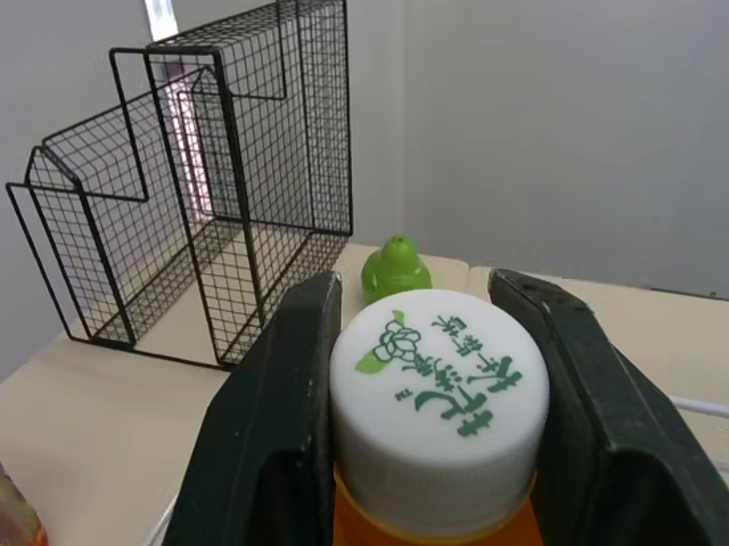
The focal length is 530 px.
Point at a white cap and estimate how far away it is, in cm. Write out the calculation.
Position in the image: (440, 376)
Edges: (333, 413), (546, 413)
Span in the image = 546 - 333 = 213 px
Real span ≈ 2.8 cm
Distance = focal length * real span / span in the image = 530 * 2.8 / 213 = 7.0 cm
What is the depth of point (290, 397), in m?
0.061
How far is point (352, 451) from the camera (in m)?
0.068
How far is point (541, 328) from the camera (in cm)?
7.6
